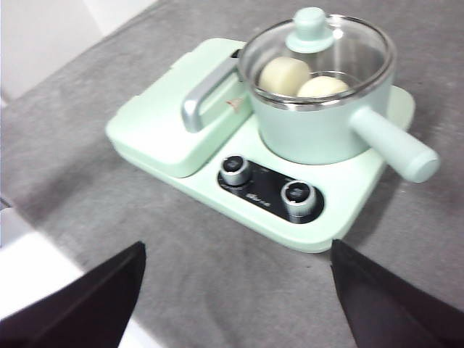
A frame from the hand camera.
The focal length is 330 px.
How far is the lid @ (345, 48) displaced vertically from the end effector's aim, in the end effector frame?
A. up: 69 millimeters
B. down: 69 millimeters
A.
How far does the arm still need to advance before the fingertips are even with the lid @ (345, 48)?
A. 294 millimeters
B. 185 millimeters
A.
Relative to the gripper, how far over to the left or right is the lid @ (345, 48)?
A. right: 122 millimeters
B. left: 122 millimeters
A.
